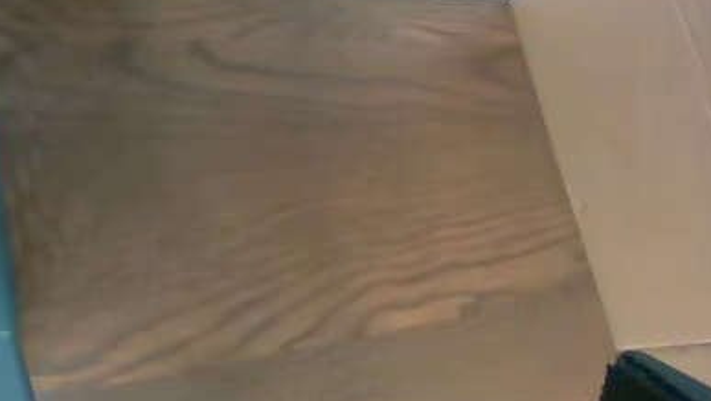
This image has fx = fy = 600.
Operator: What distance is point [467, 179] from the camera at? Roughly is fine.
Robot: 63 cm.
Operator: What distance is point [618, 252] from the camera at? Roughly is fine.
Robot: 64 cm.
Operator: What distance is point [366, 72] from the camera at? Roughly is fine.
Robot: 62 cm.
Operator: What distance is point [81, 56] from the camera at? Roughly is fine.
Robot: 49 cm.
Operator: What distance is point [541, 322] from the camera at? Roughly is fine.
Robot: 62 cm.
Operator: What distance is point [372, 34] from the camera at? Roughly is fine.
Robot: 63 cm.
